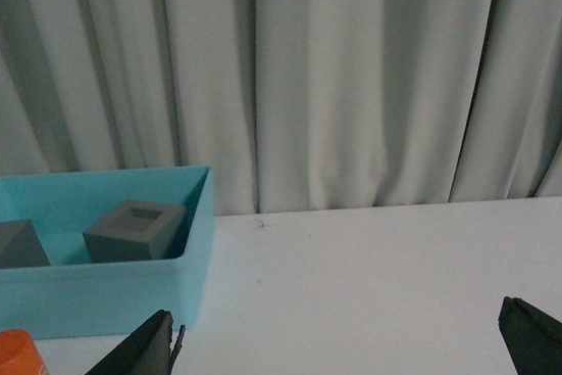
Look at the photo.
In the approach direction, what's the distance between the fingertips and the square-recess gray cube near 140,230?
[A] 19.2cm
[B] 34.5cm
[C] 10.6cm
B
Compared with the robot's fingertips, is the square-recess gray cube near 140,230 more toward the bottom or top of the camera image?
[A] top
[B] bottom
A
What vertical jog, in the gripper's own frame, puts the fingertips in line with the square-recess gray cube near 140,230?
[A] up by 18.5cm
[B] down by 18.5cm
B
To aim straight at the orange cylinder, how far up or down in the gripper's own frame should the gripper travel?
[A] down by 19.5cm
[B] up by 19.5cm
A
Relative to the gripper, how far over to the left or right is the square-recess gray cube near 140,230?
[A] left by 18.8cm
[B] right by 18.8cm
A
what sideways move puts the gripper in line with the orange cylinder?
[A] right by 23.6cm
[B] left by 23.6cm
B
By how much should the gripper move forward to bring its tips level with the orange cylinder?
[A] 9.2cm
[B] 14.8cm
B
